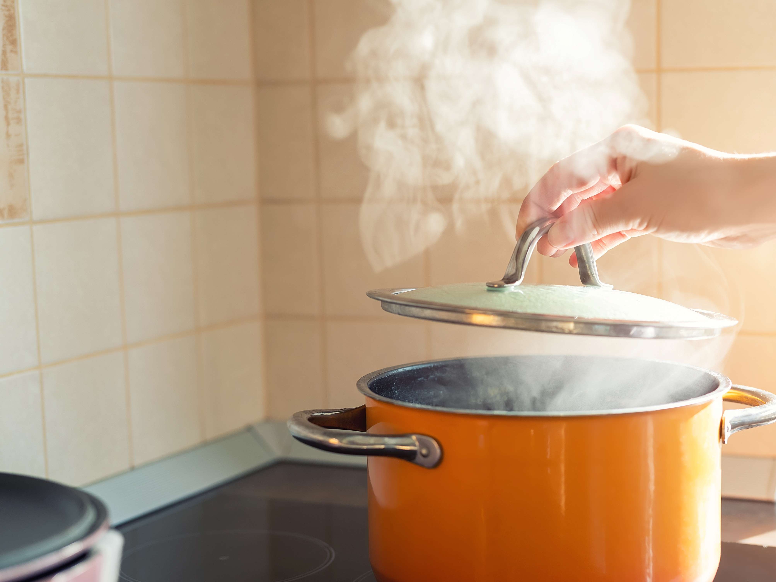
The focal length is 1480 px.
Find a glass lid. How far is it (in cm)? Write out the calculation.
Position in the image: (554, 303)
Edge pixels: (371, 290), (735, 322)
Apparent span = √((735 − 371)² + (322 − 290)²) = 365 px
Real span ≈ 21.3 cm
Distance = focal length × real span ÷ apparent span = 1480 × 21.3 ÷ 365 = 86.4 cm
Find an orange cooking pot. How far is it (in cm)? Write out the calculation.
Position in the image: (542, 488)
Edge pixels: (293, 434), (720, 493)
Apparent span = √((720 − 293)² + (493 − 434)²) = 431 px
Real span ≈ 24.9 cm
Distance = focal length × real span ÷ apparent span = 1480 × 24.9 ÷ 431 = 85.5 cm
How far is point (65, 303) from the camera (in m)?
1.12
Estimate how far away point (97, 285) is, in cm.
115.2
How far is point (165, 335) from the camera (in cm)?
124.0
